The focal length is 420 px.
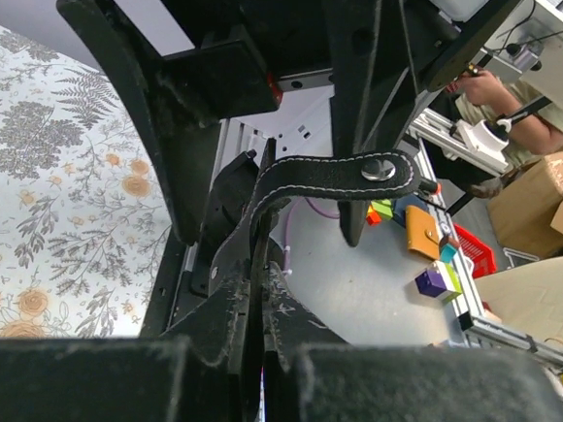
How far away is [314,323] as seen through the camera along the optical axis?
0.089m

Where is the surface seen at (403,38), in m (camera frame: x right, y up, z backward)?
(0.048, 0.068, -0.167)

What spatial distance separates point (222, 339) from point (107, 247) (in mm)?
470

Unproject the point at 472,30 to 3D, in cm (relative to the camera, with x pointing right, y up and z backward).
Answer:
(15.8, 15.0, -35.4)

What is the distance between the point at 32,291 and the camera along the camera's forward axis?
422 mm

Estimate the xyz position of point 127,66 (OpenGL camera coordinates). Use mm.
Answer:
(-66, 62, -175)

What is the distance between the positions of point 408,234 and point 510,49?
17.41 inches

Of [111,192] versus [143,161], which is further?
[143,161]

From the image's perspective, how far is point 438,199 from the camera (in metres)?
1.062

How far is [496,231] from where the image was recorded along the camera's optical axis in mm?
3212

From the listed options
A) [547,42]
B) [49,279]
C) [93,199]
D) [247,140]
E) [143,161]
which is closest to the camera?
[49,279]

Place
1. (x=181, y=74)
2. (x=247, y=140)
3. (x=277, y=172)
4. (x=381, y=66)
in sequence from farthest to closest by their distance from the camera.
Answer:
(x=247, y=140) → (x=181, y=74) → (x=381, y=66) → (x=277, y=172)

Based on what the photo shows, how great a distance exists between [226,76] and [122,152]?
1.524 feet

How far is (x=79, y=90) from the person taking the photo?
657mm

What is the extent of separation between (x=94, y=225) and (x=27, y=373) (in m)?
0.527

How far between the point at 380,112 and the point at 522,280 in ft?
5.265

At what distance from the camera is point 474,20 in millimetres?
349

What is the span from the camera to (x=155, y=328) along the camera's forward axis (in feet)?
1.540

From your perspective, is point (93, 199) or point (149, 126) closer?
point (149, 126)

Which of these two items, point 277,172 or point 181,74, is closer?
point 277,172

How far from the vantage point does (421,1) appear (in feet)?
1.126

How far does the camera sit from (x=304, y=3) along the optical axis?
0.544 feet

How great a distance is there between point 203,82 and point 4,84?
53.6 cm
